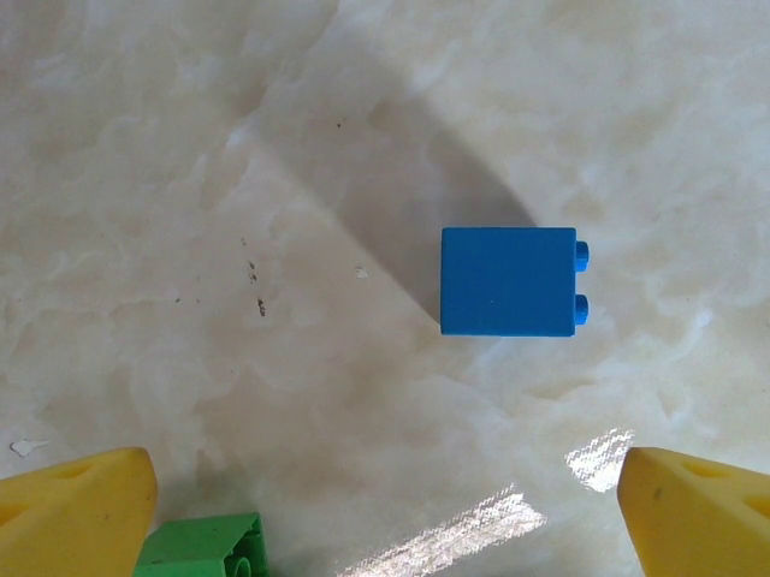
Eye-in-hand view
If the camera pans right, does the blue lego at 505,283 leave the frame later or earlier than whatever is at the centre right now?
later
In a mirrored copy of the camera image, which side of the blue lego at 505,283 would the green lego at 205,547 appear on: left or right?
right
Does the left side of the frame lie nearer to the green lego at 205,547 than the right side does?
yes
